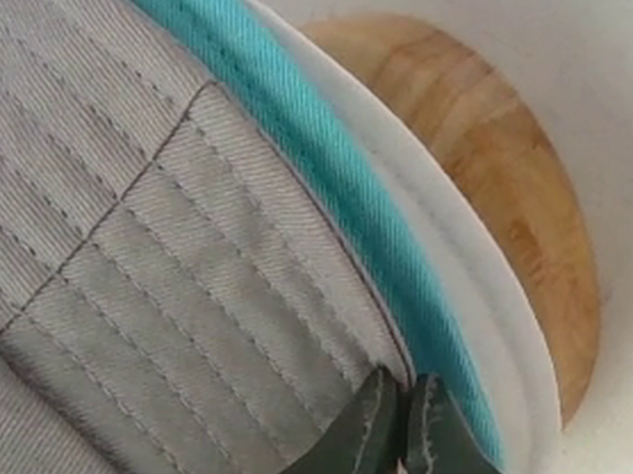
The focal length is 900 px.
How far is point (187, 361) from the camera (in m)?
0.153
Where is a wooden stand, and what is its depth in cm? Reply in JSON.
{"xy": [461, 110], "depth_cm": 22.9}
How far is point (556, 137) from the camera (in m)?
0.235
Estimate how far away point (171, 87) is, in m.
0.145
